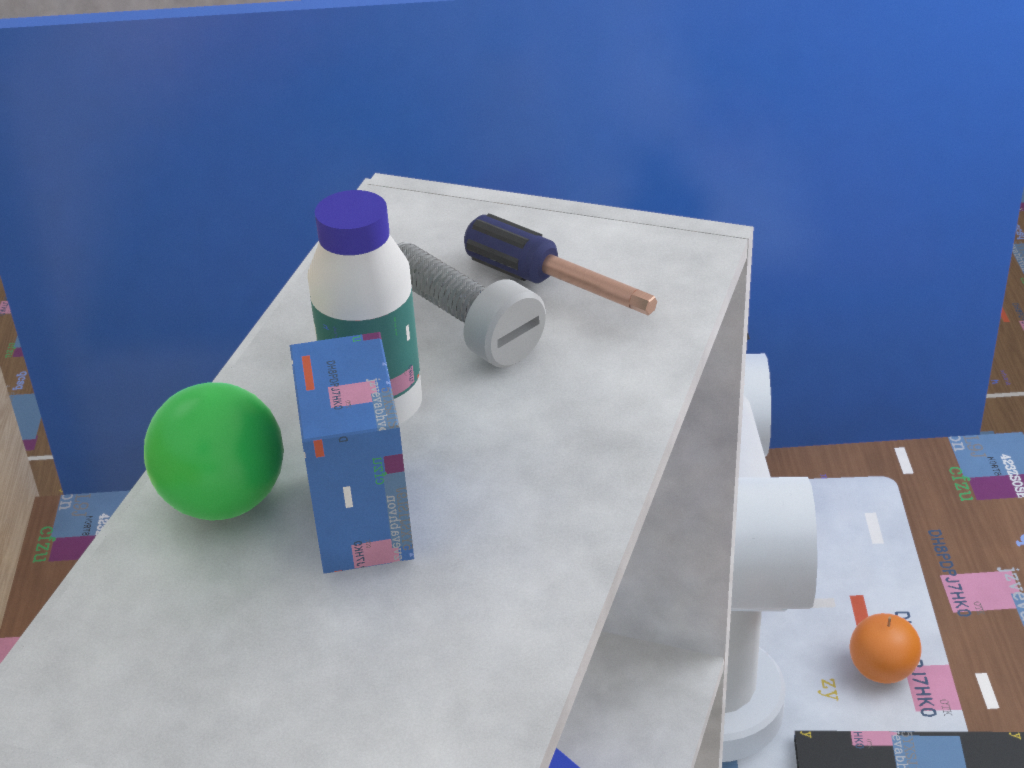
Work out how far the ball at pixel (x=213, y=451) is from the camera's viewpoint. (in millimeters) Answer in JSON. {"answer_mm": 646}
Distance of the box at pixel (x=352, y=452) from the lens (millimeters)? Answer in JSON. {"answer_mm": 618}
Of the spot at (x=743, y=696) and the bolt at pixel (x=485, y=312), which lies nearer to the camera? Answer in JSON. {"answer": "bolt at pixel (x=485, y=312)"}
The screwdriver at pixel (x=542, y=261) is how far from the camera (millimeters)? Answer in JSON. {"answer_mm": 794}
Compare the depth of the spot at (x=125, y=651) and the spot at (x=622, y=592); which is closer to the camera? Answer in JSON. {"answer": "spot at (x=125, y=651)"}
